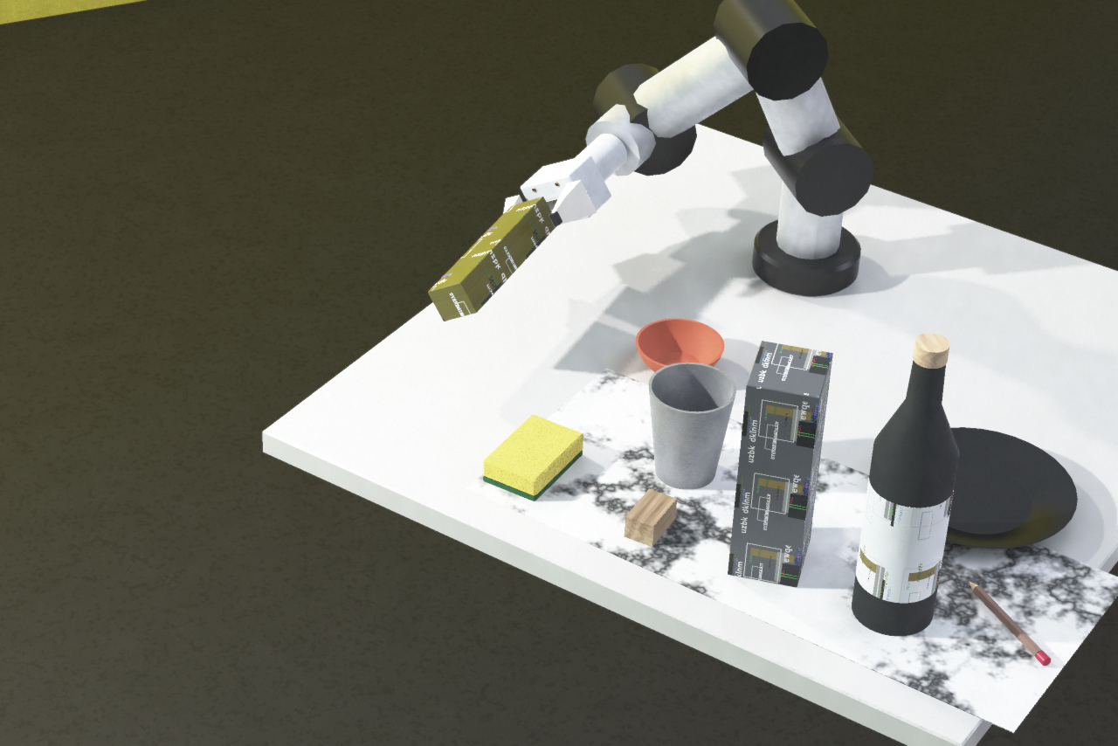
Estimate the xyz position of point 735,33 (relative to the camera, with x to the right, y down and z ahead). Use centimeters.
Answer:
(18.3, -35.1, 261.1)

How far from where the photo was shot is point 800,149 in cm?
269.1

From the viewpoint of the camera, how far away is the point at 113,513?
3824 mm

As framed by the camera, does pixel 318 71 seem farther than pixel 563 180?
Yes

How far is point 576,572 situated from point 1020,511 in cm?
44.8

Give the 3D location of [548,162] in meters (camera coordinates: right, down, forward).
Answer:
(-0.020, -0.395, 4.731)

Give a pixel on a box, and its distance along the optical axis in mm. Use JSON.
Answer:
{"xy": [492, 259], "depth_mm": 2593}

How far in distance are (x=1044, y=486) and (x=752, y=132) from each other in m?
2.433

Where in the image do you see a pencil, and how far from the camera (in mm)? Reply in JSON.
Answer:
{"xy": [1011, 625], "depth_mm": 2323}

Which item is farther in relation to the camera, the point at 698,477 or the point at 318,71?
the point at 318,71

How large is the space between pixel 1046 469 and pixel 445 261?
2067 millimetres

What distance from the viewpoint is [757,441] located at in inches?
89.89

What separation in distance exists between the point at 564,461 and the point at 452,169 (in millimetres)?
2264

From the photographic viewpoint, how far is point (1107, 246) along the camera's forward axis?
4.563m

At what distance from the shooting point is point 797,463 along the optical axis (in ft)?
7.499

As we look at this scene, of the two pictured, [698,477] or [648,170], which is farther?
[648,170]

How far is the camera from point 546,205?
2.686 metres

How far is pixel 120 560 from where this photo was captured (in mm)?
3734

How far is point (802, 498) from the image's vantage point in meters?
2.306
